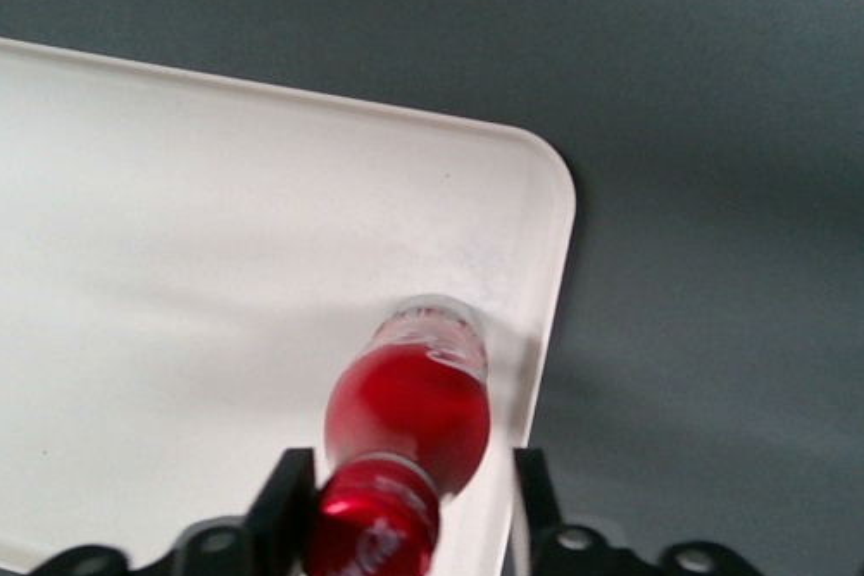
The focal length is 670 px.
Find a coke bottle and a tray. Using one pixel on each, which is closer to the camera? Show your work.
Coke bottle: at (406, 430), depth ≈ 17.3 cm
Tray: at (145, 261), depth ≈ 32.8 cm
Depths: 17.3 < 32.8
Answer: coke bottle
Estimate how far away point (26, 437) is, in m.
0.340
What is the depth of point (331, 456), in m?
0.183
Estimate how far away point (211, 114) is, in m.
0.319
